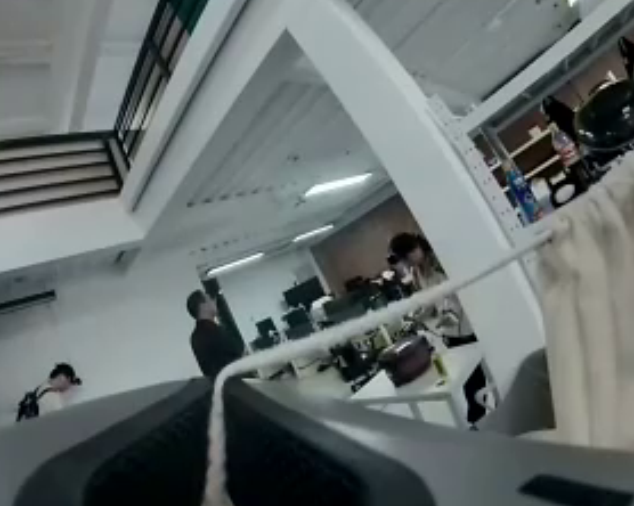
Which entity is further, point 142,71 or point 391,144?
point 142,71

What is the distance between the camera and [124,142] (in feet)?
10.086

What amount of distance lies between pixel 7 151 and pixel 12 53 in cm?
246.9

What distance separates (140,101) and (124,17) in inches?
102.69

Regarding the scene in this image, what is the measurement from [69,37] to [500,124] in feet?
15.371

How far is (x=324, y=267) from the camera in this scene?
21.816 feet

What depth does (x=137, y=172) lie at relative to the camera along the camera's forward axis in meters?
2.414

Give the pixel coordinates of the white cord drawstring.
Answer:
(217, 498)

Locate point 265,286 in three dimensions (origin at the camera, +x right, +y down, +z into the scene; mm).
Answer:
(-952, 641, 6589)

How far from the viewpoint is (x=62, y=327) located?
300.5 cm

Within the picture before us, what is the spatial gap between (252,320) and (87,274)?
11.675 ft

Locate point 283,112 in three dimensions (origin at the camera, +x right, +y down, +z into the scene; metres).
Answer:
(-0.225, -1.103, 2.597)

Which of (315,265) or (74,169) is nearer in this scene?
(74,169)

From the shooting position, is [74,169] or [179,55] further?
[74,169]

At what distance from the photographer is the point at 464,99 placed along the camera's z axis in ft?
13.793

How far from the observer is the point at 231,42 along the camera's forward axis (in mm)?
1532

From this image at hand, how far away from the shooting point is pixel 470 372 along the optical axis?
202.3 cm

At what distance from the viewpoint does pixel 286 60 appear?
5.213 feet
